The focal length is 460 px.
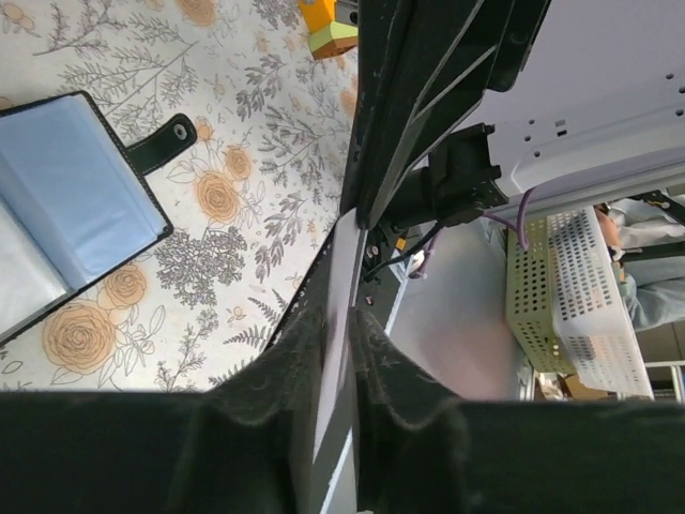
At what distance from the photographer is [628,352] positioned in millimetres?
720

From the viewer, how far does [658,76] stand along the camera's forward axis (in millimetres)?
379

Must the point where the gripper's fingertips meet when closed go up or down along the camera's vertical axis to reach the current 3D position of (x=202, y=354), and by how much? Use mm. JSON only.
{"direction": "down", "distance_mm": 49}

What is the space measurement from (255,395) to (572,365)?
880mm

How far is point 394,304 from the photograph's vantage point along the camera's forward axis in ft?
1.75

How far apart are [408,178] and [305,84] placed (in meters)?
0.15

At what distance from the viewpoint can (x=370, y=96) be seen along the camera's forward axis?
0.14 meters

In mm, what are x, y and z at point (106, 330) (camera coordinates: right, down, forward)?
(-141, 44, 273)

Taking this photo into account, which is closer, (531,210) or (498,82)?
(498,82)

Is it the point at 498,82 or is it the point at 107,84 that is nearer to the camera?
the point at 498,82

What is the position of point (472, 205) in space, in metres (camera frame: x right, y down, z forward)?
(0.130, -0.052, 0.461)

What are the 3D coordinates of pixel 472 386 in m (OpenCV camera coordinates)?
(0.189, 0.188, 0.666)

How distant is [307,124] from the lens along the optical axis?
1.578 ft

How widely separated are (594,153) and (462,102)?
0.28 metres

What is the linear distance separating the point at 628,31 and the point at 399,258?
1.530 feet

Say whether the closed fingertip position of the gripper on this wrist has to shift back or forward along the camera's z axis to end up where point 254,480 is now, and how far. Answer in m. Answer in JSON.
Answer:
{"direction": "back", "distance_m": 0.096}

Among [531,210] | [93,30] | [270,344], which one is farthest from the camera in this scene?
[531,210]

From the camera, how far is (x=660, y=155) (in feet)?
2.01

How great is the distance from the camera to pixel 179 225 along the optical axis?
32.9 cm

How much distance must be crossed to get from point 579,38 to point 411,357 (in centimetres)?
51.2

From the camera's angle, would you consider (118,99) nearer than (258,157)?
Yes

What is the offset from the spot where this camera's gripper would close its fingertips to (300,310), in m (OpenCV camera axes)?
(-0.036, 0.027, 0.259)

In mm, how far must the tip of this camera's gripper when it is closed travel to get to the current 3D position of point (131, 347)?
189

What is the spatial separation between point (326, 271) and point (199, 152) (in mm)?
163

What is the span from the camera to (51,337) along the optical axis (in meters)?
0.25

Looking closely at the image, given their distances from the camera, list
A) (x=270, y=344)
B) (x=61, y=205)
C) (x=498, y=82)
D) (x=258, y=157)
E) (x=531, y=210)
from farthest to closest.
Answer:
(x=531, y=210) → (x=258, y=157) → (x=270, y=344) → (x=61, y=205) → (x=498, y=82)

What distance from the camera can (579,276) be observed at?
0.77 meters
